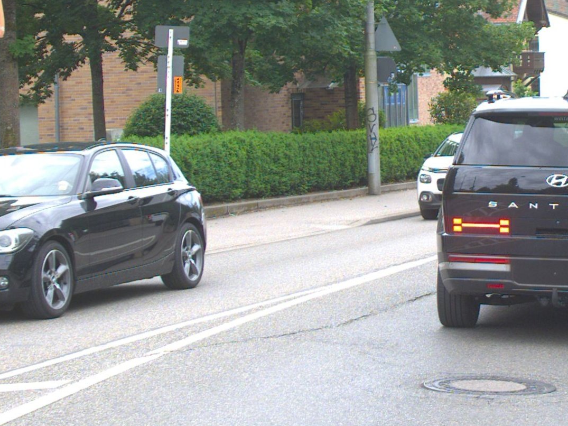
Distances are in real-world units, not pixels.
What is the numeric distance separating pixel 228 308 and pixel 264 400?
480cm

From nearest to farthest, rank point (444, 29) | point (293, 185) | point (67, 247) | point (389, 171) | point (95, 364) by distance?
point (95, 364) → point (67, 247) → point (293, 185) → point (389, 171) → point (444, 29)

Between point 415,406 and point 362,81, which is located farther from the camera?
point 362,81

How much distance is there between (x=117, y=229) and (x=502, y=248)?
432cm

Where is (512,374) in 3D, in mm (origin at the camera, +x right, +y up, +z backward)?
(1425, -1000, -11270)

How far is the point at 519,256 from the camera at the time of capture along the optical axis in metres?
12.1

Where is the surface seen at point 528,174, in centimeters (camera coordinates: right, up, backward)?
(164, 26, -1210)

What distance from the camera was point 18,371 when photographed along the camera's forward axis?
37.3 feet

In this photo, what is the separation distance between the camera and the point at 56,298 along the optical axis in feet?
47.7

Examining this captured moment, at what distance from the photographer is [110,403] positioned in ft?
33.1

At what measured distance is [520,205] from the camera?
12.0 m

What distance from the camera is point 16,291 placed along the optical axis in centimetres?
1446

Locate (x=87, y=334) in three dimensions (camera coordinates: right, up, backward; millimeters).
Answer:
(-1449, -887, -13404)

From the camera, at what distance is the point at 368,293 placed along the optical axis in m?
16.2

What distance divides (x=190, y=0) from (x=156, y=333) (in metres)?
23.4

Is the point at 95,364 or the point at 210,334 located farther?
the point at 210,334

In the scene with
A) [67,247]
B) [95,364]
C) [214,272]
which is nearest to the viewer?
[95,364]

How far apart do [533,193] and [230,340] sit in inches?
95.7

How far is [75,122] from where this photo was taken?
5346 cm

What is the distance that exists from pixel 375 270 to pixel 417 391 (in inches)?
316

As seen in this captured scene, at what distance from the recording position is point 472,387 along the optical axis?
1091 cm

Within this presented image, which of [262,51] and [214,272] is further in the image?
[262,51]

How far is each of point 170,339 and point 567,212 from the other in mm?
2946
